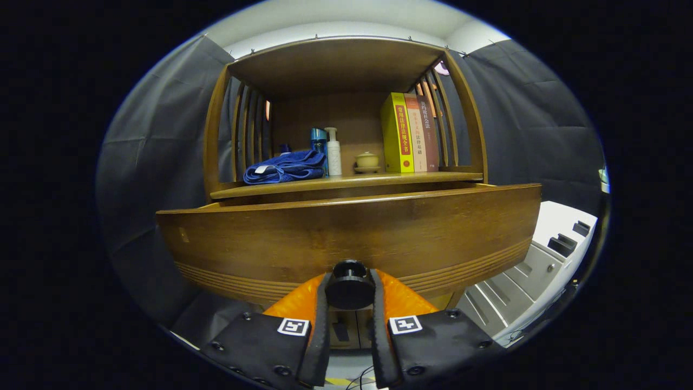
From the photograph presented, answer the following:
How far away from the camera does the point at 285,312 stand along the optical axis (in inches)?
3.08

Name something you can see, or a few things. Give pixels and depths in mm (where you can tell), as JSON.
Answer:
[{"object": "countertop", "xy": [346, 183], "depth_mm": 280}, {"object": "drawer", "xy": [346, 238]}, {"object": "wooden cabinet", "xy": [216, 135], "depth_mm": 281}]

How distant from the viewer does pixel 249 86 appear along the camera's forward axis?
0.37m

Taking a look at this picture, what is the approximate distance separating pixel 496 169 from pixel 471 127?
34.59 inches

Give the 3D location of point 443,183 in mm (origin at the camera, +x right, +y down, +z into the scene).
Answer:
(176, -40, 304)

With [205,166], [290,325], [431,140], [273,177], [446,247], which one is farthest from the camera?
[431,140]

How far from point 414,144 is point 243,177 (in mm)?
485

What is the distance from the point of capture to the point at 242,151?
41.4 centimetres

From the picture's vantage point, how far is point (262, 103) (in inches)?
18.89

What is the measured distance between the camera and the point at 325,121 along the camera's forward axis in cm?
60.8

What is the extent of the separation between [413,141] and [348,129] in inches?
10.75

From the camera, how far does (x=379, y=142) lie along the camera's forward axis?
62.8 cm

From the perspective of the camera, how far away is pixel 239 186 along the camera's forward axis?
15.40 inches

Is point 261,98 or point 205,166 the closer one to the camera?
point 205,166

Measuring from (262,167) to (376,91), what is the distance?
1.830 feet

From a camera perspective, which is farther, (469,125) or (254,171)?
(254,171)

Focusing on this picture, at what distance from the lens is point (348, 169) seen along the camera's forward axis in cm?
64.8

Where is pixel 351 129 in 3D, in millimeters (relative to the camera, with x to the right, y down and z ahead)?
(4, -315, 616)
